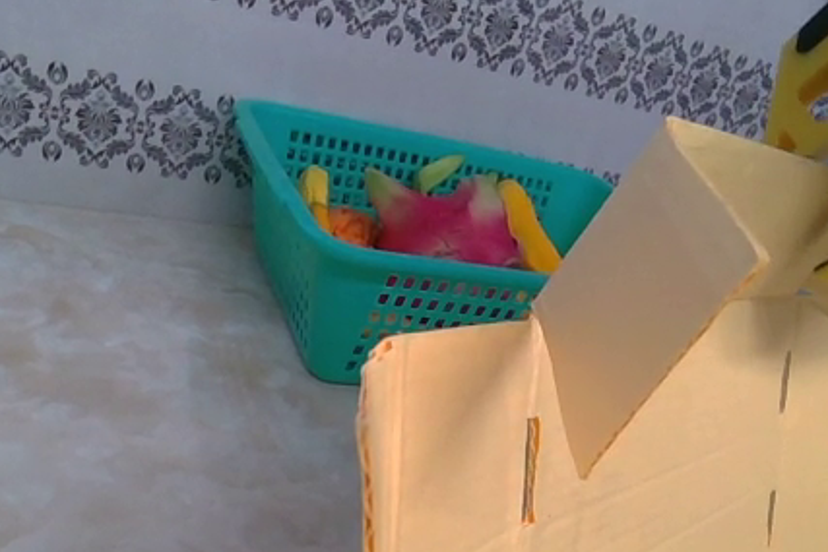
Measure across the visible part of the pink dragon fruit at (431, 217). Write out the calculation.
Physical span ~ 8.8 cm
Edge pixels: (378, 214), (506, 222)
Apparent span = sqrt((506 - 378)**2 + (222 - 214)**2) = 128 px
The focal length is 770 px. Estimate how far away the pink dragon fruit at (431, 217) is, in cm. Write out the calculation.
Depth = focal length * physical span / apparent span = 770 * 8.8 / 128 = 52.9 cm
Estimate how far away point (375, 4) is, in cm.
57.3
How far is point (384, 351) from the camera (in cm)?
9.8
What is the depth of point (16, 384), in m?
0.391
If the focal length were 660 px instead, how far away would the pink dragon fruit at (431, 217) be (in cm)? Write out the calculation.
Depth = focal length * physical span / apparent span = 660 * 8.8 / 128 = 45.4 cm
